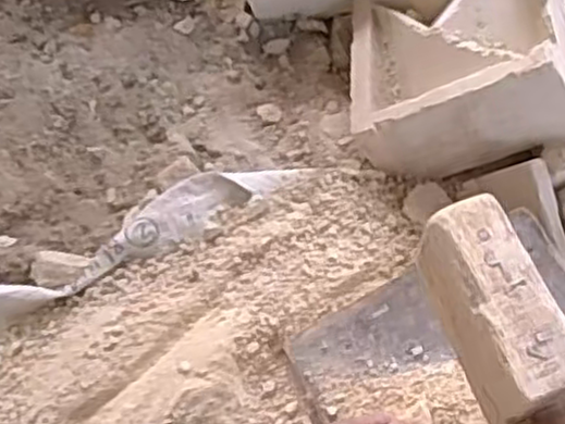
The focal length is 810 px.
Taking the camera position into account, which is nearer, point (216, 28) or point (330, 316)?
point (330, 316)

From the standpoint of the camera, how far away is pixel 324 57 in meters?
0.875

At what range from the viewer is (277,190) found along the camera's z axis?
31.15 inches

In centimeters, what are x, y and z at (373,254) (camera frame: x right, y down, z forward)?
(8.2, 3.9, 72.9)

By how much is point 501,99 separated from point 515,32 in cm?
8.2

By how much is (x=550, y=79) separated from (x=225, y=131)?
0.335 meters

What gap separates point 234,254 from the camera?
75.1cm

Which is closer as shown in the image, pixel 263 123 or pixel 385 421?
pixel 385 421

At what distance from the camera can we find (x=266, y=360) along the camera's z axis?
26.76 inches

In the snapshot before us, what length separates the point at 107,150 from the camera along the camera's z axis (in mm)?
866

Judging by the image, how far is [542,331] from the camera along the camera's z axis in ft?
1.531

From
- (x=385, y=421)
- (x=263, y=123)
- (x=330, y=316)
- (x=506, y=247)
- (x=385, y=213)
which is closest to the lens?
(x=506, y=247)

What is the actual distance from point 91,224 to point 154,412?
0.245 m

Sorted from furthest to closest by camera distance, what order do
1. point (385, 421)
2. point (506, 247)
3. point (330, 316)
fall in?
point (330, 316)
point (385, 421)
point (506, 247)

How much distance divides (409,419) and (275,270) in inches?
7.59

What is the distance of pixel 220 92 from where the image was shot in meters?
0.876

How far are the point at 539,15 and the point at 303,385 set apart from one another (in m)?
0.395

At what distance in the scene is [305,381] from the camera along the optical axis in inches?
26.15

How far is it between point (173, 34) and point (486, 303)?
55.8 cm

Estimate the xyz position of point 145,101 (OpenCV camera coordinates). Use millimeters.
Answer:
(-140, -114, 881)

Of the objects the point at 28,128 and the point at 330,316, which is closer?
the point at 330,316

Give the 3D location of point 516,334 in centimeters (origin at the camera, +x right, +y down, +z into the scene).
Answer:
(13.9, 7.3, 46.8)

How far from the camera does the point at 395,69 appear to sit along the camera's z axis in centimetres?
81.0
